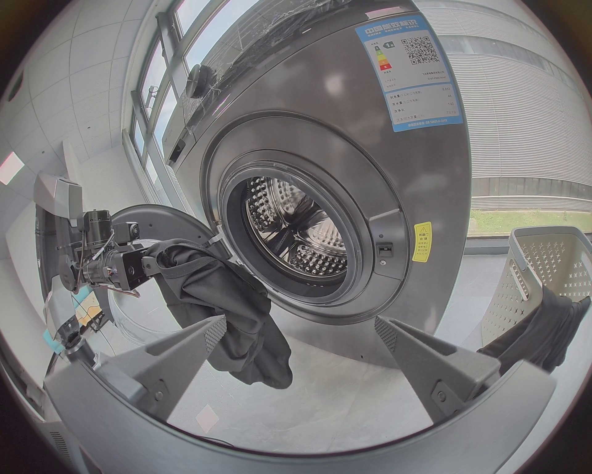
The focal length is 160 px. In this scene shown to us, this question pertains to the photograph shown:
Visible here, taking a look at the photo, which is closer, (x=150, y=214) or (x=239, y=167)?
(x=239, y=167)

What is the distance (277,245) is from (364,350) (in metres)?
0.431

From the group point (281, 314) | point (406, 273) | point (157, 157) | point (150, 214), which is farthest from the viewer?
point (157, 157)

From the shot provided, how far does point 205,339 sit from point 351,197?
0.639ft

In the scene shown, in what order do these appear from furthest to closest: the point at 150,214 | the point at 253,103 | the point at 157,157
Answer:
the point at 157,157, the point at 150,214, the point at 253,103

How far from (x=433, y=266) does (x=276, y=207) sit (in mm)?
589

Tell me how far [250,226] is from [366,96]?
1.299ft

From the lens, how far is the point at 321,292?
1.178 feet

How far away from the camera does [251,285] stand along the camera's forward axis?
24.6 cm

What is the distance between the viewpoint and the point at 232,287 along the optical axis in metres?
0.213

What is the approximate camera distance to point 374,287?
237 millimetres

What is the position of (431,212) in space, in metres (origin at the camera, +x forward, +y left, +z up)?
(0.134, -0.139, 0.025)

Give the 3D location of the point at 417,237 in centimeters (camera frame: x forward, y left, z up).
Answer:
(15.5, -13.7, -0.1)

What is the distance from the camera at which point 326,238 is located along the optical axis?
59.1 cm

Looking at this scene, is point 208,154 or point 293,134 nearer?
point 293,134

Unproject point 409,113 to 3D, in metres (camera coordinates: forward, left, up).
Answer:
(0.099, -0.099, 0.107)

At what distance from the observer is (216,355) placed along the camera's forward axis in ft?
0.655

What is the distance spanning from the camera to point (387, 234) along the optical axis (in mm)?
181

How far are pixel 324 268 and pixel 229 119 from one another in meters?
0.412

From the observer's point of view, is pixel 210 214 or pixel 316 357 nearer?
pixel 210 214

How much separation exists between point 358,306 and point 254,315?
194 millimetres

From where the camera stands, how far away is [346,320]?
1.062ft

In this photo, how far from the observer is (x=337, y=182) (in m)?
0.185
